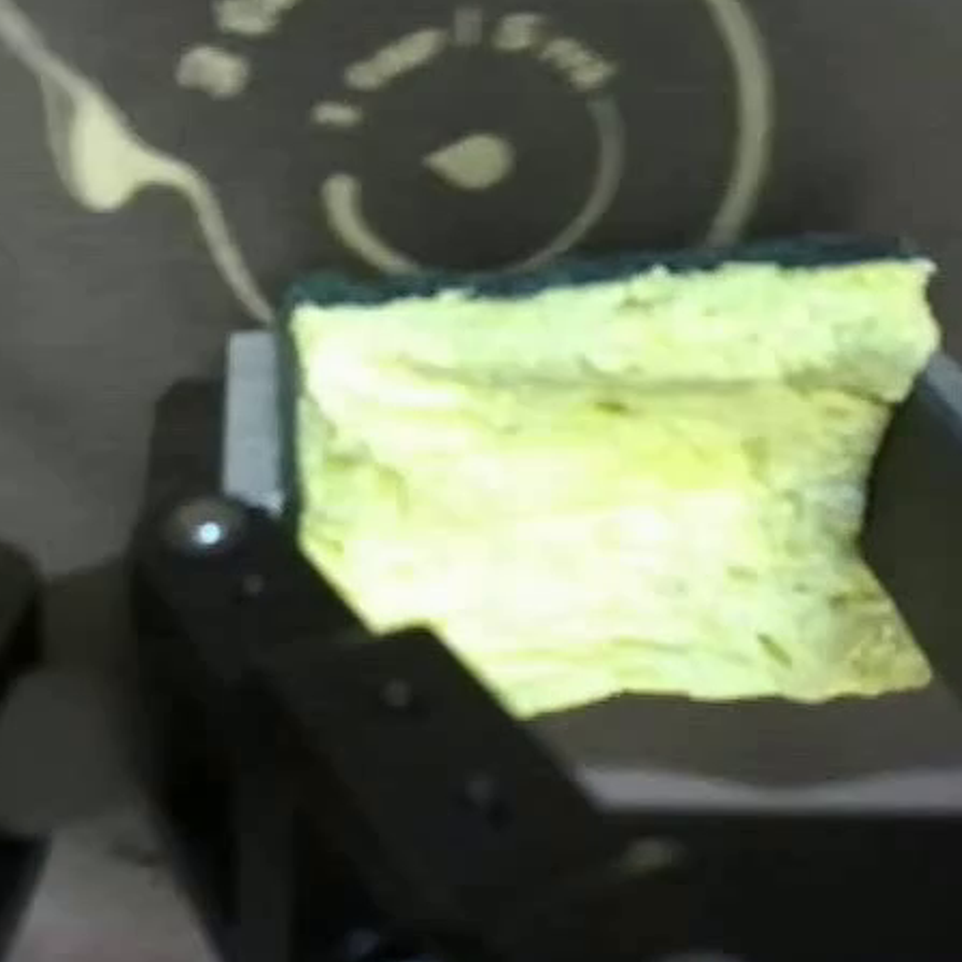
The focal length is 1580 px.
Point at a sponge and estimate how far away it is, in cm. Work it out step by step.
Pixel: (618, 487)
Endpoints: (609, 275), (631, 696)
Size in pixels = √((631 - 609)² + (696 - 275)²) = 422 px
Actual size ≈ 4.3 cm
Depth = focal length × actual size / size in pixels = 1580 × 4.3 / 422 = 16.1 cm
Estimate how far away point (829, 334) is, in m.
0.152
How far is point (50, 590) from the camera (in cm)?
12.1
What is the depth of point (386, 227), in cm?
16.4
